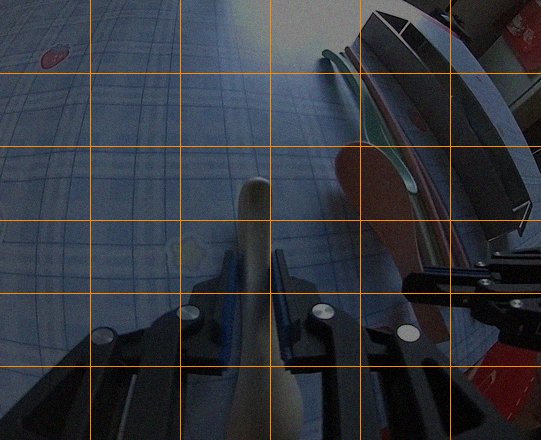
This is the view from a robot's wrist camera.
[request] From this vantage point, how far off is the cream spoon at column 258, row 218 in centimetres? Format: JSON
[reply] {"estimate_cm": 13.0}
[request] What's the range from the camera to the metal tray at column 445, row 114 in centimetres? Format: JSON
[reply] {"estimate_cm": 21.4}
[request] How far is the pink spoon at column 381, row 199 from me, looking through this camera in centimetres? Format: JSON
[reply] {"estimate_cm": 15.0}
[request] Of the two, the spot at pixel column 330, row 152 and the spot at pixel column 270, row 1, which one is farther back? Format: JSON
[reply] {"estimate": "spot at pixel column 270, row 1"}
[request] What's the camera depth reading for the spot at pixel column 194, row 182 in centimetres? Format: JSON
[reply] {"estimate_cm": 13.9}
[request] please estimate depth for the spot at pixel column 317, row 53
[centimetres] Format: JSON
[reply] {"estimate_cm": 21.8}
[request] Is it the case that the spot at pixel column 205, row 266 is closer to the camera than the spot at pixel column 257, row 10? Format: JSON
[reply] {"estimate": true}
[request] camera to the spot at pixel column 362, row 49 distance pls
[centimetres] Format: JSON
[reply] {"estimate_cm": 25.2}
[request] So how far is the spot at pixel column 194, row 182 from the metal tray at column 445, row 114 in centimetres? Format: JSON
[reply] {"estimate_cm": 23.6}
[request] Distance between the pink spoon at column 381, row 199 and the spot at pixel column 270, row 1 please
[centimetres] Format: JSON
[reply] {"estimate_cm": 24.5}
